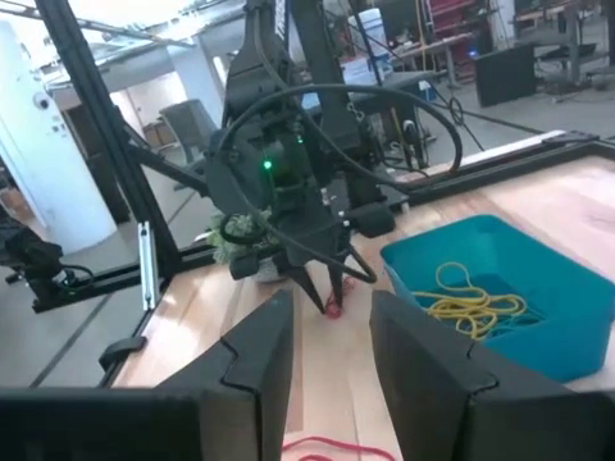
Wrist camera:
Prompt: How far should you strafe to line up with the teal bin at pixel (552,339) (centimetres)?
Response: 16 to the right

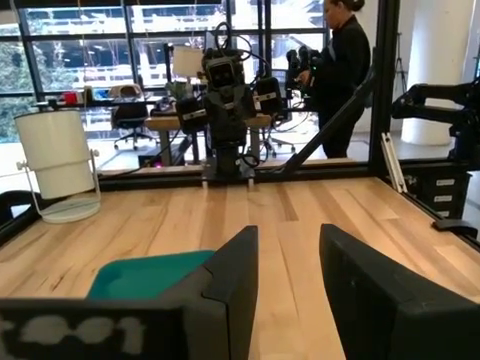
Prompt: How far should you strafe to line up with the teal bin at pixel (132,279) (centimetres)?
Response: 15 to the left

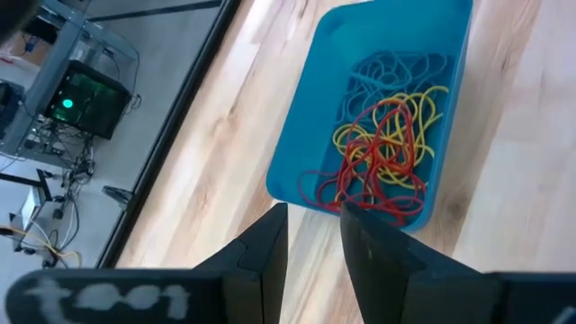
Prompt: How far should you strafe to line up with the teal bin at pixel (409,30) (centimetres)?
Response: 10 to the right

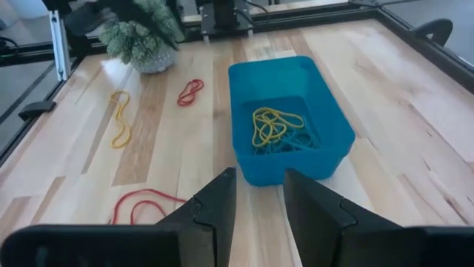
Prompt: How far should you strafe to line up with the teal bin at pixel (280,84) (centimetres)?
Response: 6 to the right

